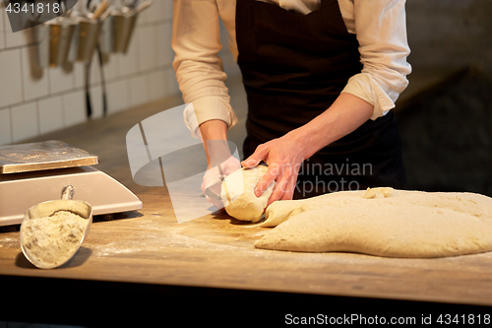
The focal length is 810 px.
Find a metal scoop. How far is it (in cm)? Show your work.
Position in the image: (50, 212)
Endpoints: (32, 263), (74, 188)
Size in the image = √((74 − 32)² + (263 − 188)²) = 86 px
Actual size ≈ 15.5 cm
Distance from the camera = focal length × actual size / size in the image = 810 × 15.5 / 86 = 146.0 cm
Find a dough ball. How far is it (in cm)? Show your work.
Position in the image: (245, 194)
Endpoints: (242, 220), (247, 168)
Size in the image = √((247 − 242)² + (220 − 168)²) = 52 px
Actual size ≈ 10.3 cm
Distance from the camera = focal length × actual size / size in the image = 810 × 10.3 / 52 = 160.4 cm
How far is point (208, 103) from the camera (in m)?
1.931
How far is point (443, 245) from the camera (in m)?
1.387
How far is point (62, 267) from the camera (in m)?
1.366
